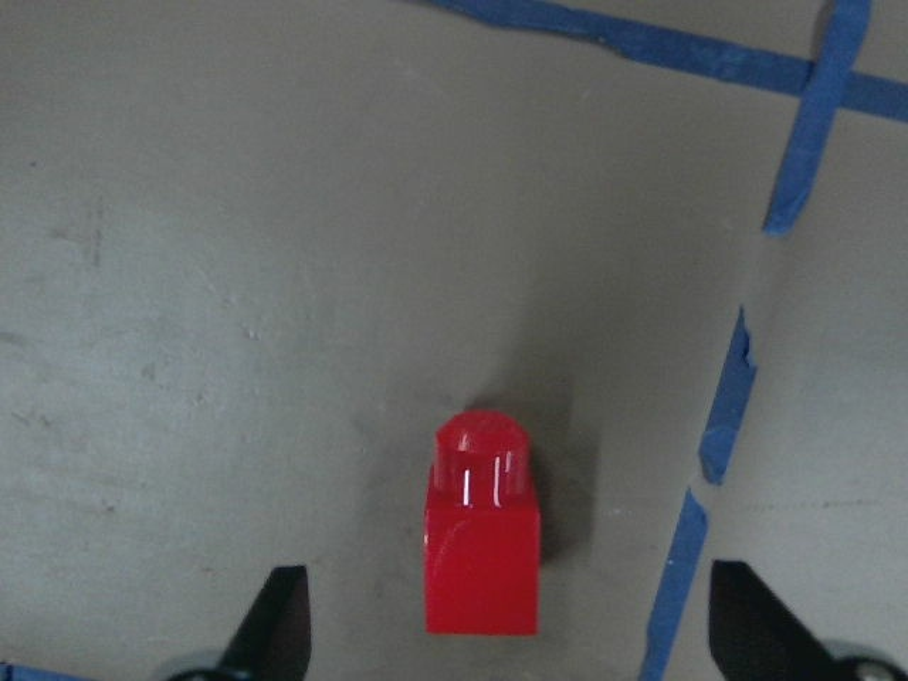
Input: Relative to the gripper, how far over to the left or right is the red block?
Output: left 0.6cm
Input: How far ahead of your fingertips is the red block, counting only the way the gripper faces?
Output: about 1.8cm
